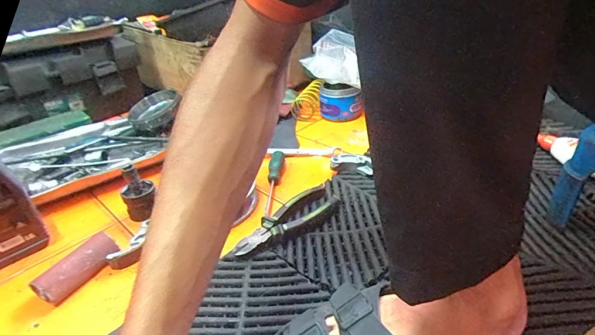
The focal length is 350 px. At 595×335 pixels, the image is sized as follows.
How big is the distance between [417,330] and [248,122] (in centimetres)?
21.6

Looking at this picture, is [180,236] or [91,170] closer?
[180,236]

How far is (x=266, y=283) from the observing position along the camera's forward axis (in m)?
0.440

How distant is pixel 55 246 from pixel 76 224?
4.7cm

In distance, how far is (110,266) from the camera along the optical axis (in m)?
0.470

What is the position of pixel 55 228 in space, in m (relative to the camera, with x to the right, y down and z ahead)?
(-0.379, 0.095, 0.548)

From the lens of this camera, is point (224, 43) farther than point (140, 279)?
Yes

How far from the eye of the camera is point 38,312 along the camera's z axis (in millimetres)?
424

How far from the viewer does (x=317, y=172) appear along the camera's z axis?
0.926 m

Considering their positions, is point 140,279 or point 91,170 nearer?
point 140,279

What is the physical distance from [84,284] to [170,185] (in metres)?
0.314

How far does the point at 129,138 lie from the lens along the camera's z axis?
30.70 inches

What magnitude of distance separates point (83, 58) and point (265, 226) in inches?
28.25

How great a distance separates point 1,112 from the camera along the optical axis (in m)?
0.821

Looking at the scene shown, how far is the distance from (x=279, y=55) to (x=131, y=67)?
83.6 cm

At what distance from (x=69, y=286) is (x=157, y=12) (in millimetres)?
1328

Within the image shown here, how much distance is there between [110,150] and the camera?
76.4 cm

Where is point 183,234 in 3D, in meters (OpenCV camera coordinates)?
(-0.074, 0.044, 0.228)

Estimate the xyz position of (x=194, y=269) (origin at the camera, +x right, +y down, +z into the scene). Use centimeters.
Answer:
(-6.8, 6.8, 23.3)

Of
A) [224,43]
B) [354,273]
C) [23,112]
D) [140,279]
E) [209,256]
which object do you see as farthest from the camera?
[23,112]

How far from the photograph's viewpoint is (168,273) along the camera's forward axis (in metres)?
0.220

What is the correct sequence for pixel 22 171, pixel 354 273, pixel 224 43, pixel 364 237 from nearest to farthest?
1. pixel 224 43
2. pixel 354 273
3. pixel 364 237
4. pixel 22 171

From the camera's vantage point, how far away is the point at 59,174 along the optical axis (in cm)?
68.3
